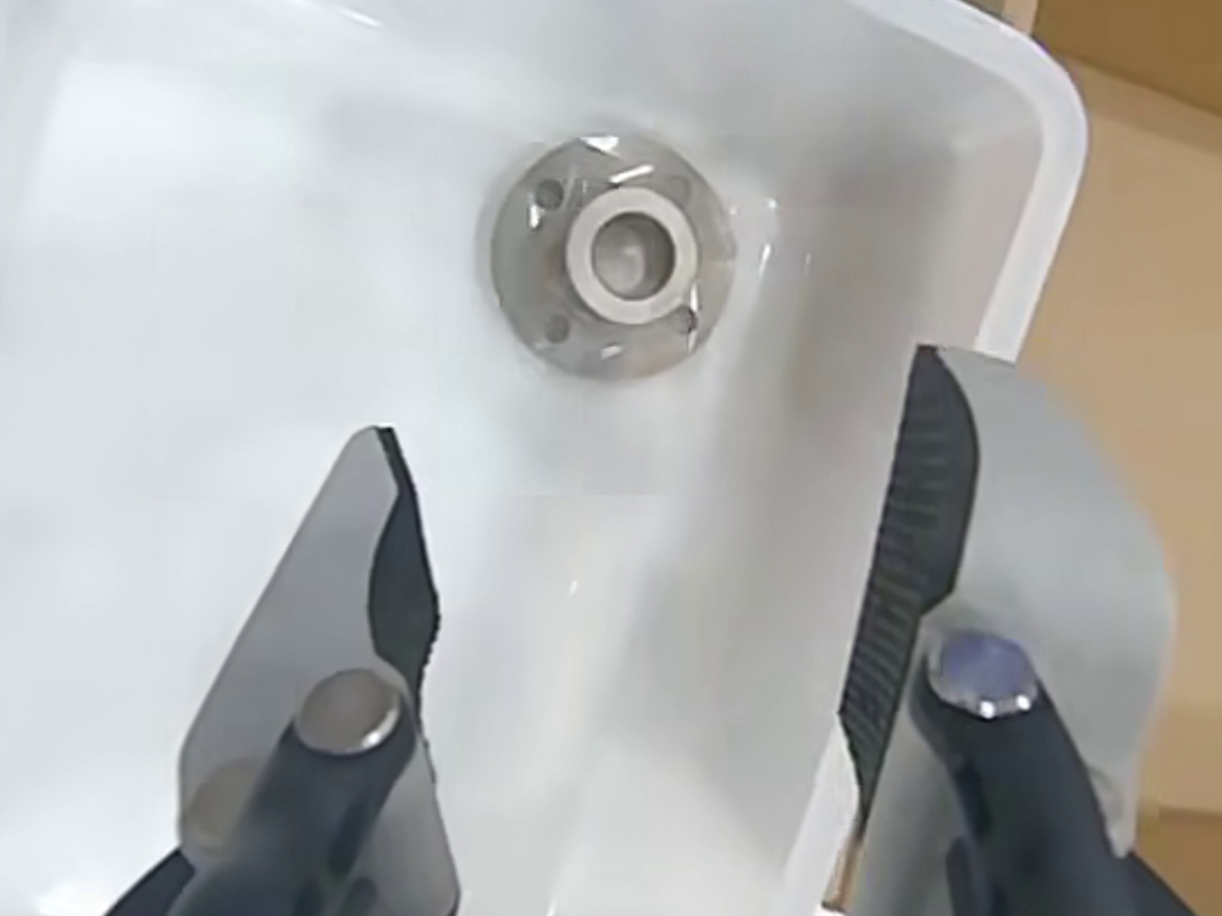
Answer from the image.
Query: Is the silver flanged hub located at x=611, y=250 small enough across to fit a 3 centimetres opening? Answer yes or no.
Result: no
